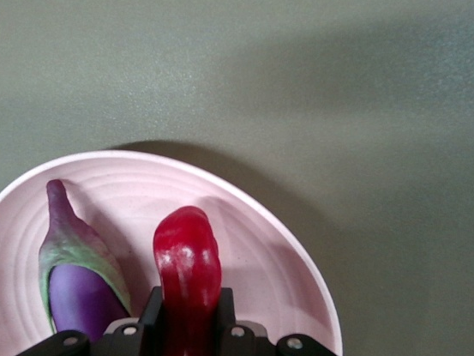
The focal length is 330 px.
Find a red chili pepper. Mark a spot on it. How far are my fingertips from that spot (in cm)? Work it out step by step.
Where the fingertips would meet: pixel (191, 319), depth ≈ 16.4 cm
Red chili pepper: pixel (187, 267), depth ≈ 13.2 cm
Ahead = object depth - fingertip depth = 13.2 - 16.4 = -3.2 cm
Right of the fingertips ≈ 0.0 cm
Down from the fingertips ≈ -3.3 cm
Total distance = √(ahead² + right² + down²) = √((-3.2)² + 0.0² + (-3.3)²) = 4.6 cm
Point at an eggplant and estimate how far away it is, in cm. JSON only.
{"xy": [73, 272], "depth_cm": 14.7}
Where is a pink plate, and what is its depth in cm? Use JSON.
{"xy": [278, 251], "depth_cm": 15.4}
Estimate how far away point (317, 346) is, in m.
0.11
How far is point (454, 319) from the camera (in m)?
0.16
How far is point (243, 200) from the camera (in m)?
0.13
